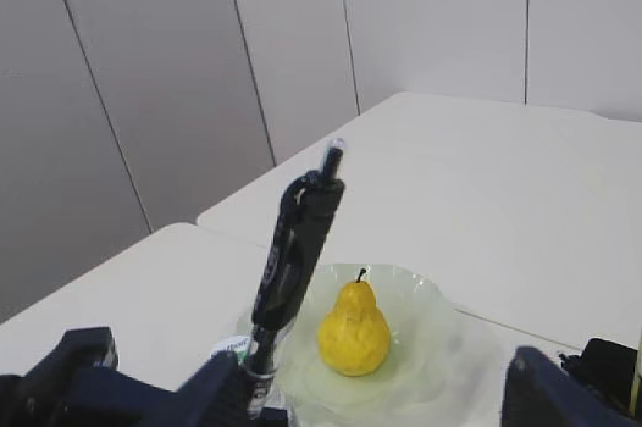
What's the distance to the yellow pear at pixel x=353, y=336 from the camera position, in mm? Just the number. 566
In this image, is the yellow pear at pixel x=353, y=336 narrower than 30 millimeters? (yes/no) No
